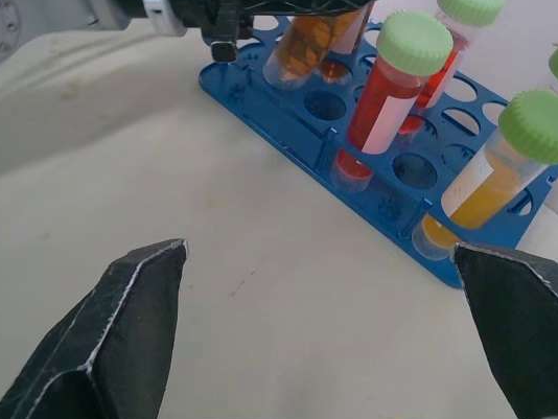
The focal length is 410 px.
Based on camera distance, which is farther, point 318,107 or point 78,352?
point 318,107

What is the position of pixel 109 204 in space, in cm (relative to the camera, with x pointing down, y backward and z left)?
(-0.3, -24.7, 10.1)

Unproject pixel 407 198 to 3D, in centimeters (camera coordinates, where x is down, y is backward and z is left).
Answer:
(-0.7, -25.0, -7.8)

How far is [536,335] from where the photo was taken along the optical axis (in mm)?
71

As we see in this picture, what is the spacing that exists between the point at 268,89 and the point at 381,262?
0.135 meters

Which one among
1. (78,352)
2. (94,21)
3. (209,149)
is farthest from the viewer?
(209,149)

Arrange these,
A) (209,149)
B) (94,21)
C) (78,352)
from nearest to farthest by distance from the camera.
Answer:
1. (78,352)
2. (94,21)
3. (209,149)

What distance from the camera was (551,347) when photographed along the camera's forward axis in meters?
0.068

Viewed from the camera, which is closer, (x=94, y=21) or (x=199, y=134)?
(x=94, y=21)

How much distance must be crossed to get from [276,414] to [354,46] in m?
0.247

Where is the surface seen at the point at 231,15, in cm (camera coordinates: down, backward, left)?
(-9.7, -20.6, 2.4)

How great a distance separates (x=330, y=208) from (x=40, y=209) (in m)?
0.176

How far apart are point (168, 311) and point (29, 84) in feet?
0.893

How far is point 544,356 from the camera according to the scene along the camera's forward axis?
0.069m

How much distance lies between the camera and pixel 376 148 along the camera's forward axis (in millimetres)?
250

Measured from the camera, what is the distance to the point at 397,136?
267 millimetres

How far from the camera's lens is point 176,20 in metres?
0.224

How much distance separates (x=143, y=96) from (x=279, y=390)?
219mm

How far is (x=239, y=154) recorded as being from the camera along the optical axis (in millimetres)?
288

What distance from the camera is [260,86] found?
0.273 metres

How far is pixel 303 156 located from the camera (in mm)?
285

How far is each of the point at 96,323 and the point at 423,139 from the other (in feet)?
0.823

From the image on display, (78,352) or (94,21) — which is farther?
(94,21)
